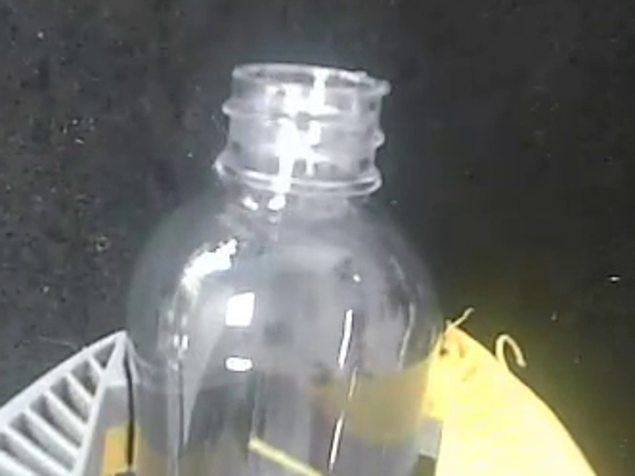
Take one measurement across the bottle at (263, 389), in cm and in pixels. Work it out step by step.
True size ≈ 3.8 cm
Edge pixels: (130, 380), (422, 401)
Size in the image = √((422 − 130)² + (401 − 380)²) = 293 px
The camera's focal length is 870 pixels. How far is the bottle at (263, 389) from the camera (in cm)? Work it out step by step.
Depth = focal length × true size / size in the image = 870 × 3.8 / 293 = 11.3 cm
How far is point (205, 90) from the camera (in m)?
0.170
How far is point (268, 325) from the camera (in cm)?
10.7
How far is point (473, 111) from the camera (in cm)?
16.9
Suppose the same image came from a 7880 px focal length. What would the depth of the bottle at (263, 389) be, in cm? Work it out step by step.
Depth = focal length × true size / size in the image = 7880 × 3.8 / 293 = 102.2 cm
